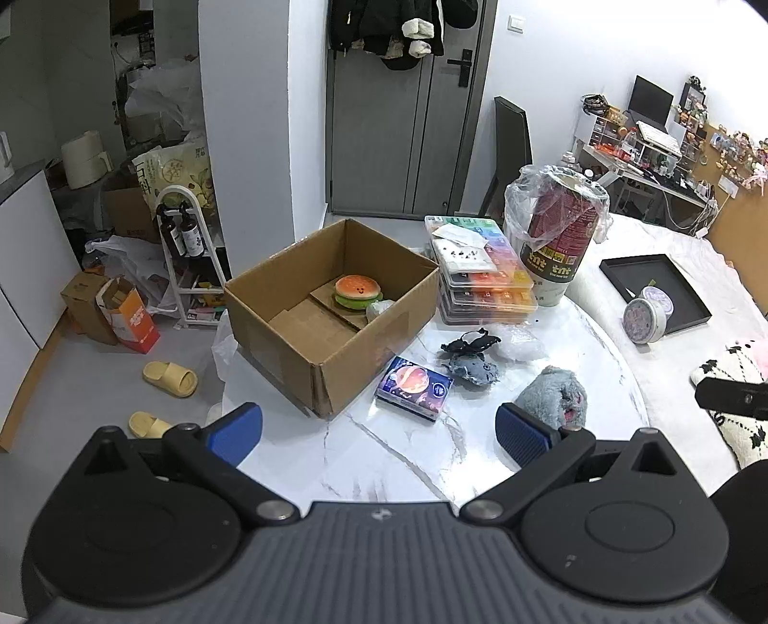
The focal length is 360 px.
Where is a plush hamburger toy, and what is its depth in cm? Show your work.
Location: (355, 291)
Edge pixels: (335, 291), (381, 293)
Size in the image = sqrt((381 - 335)^2 + (293 - 291)^2) = 46 px
Real size ≈ 5.9 cm
Distance from the camera = focal length * real size / size in the image = 360 * 5.9 / 46 = 46.2 cm
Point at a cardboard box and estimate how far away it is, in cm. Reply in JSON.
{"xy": [329, 363], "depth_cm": 30.7}
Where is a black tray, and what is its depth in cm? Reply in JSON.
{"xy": [633, 271], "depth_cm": 106.3}
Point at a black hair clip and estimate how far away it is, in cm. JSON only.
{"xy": [460, 347], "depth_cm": 42.8}
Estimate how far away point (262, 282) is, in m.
0.401
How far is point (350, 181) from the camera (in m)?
1.912
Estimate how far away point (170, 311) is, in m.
1.231
